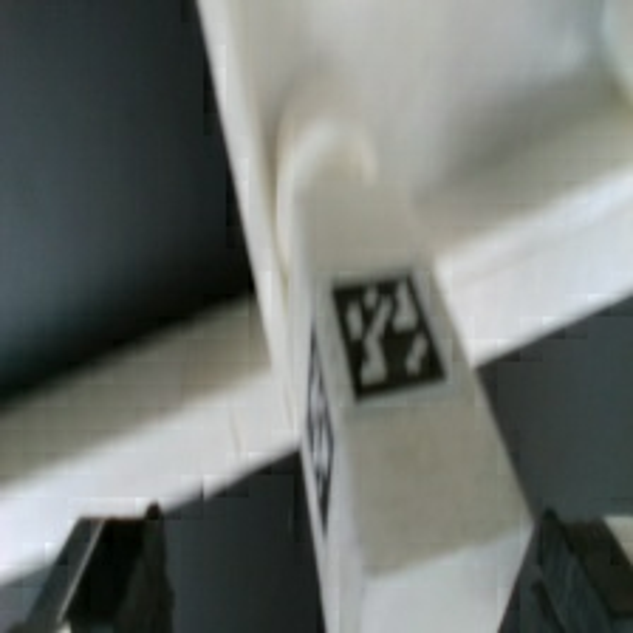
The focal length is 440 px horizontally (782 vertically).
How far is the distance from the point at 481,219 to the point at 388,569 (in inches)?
3.86

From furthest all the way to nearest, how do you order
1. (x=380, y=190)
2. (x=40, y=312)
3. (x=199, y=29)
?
(x=40, y=312), (x=199, y=29), (x=380, y=190)

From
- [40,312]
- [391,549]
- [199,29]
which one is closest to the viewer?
[391,549]

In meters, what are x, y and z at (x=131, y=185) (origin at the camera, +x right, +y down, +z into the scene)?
(-0.068, -0.026, 0.161)

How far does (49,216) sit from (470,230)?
0.149 meters

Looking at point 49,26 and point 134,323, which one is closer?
point 49,26

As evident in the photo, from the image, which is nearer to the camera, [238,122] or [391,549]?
[391,549]

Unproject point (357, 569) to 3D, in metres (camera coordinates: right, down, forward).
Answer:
(0.006, 0.025, 0.076)

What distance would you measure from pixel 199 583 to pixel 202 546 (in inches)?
0.63

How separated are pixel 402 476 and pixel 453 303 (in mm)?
81

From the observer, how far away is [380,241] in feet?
0.365

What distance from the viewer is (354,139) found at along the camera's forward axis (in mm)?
131

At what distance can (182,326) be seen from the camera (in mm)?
178

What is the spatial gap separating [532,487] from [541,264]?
11.0 cm

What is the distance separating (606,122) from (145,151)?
0.163 m

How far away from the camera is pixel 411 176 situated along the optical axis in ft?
0.540

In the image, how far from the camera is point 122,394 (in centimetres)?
16.6

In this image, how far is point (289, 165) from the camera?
130 mm

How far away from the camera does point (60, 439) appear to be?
0.532 ft

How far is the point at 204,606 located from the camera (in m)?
0.238

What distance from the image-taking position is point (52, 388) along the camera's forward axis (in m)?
0.180

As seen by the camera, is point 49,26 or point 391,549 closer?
point 391,549

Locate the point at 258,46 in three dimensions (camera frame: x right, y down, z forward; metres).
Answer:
(-0.020, -0.048, 0.144)
